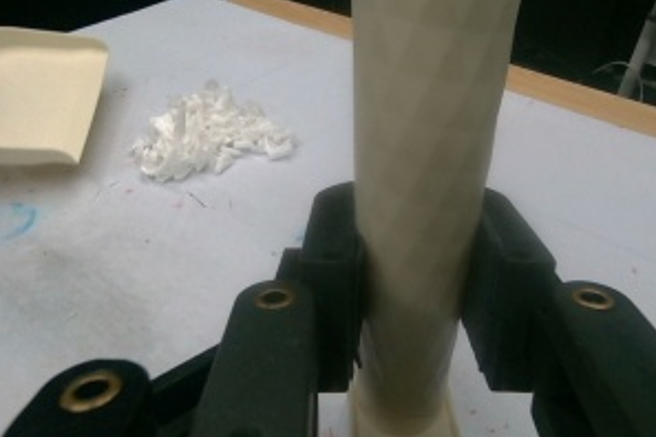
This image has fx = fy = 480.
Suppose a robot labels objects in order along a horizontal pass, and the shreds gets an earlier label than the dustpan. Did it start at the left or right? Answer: right
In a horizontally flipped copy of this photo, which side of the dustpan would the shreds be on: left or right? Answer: left
